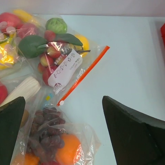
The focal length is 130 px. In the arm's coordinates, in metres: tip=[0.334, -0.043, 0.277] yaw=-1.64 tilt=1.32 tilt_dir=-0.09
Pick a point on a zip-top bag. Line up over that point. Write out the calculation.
Zip-top bag: at (53, 141)
Going straight down, the gripper lands at: (59, 123)
Error right in the image ≈ -0.012 m
Error up in the image ≈ -0.038 m
Image right, in the arm's axes = (cos(yaw), sin(yaw)) = (cos(-1.64), sin(-1.64)) = (-0.069, -0.998)
Image up, in the arm's axes = (-sin(yaw), cos(yaw)) = (0.998, -0.069)
Move = error right × image right + error up × image up = -0.012 × (-0.069, -0.998) + (-0.038) × (0.998, -0.069) = (-0.037, 0.015) m
Goal = tip + move = (0.334, -0.043) + (-0.037, 0.015) = (0.297, -0.028) m
Length of the move = √((-0.037)² + 0.015²) = 0.040 m
Lined up before moving (within 0.02 m)? 0.040 ≥ 0.02, so no
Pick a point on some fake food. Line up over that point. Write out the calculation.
Fake food: at (68, 149)
Going straight down, the gripper lands at: (59, 123)
Error right in the image ≈ 0.022 m
Error up in the image ≈ -0.056 m
Image right, in the arm's axes = (cos(yaw), sin(yaw)) = (cos(-1.64), sin(-1.64)) = (-0.069, -0.998)
Image up, in the arm's axes = (-sin(yaw), cos(yaw)) = (0.998, -0.069)
Move = error right × image right + error up × image up = 0.022 × (-0.069, -0.998) + (-0.056) × (0.998, -0.069) = (-0.057, -0.018) m
Goal = tip + move = (0.334, -0.043) + (-0.057, -0.018) = (0.277, -0.061) m
Length of the move = √((-0.057)² + (-0.018)²) = 0.060 m
Lined up before moving (within 0.02 m)? 0.060 ≥ 0.02, so no
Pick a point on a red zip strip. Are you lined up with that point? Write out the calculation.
Red zip strip: at (84, 74)
Going straight down, the gripper lands at: (59, 123)
Error right in the image ≈ 0.079 m
Error up in the image ≈ 0.158 m
Image right, in the arm's axes = (cos(yaw), sin(yaw)) = (cos(-1.64), sin(-1.64)) = (-0.069, -0.998)
Image up, in the arm's axes = (-sin(yaw), cos(yaw)) = (0.998, -0.069)
Move = error right × image right + error up × image up = 0.079 × (-0.069, -0.998) + 0.158 × (0.998, -0.069) = (0.152, -0.090) m
Goal = tip + move = (0.334, -0.043) + (0.152, -0.090) = (0.486, -0.133) m
Length of the move = √(0.152² + (-0.090)²) = 0.177 m
Lined up (within 0.02 m)? 0.177 ≥ 0.02, so no
